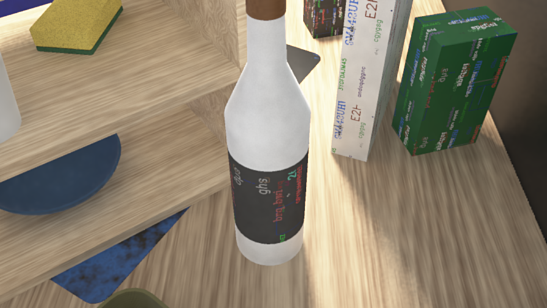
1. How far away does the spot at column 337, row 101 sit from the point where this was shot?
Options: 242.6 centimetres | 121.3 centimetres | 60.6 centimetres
60.6 centimetres
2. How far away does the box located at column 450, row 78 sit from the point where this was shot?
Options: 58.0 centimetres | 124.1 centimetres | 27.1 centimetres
58.0 centimetres
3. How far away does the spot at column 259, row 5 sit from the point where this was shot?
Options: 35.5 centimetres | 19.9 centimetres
35.5 centimetres
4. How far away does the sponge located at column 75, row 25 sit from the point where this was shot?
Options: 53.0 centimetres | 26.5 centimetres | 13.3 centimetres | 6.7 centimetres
53.0 centimetres
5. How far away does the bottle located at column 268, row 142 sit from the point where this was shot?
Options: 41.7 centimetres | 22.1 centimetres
41.7 centimetres
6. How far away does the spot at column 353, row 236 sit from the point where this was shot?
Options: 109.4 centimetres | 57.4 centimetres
57.4 centimetres
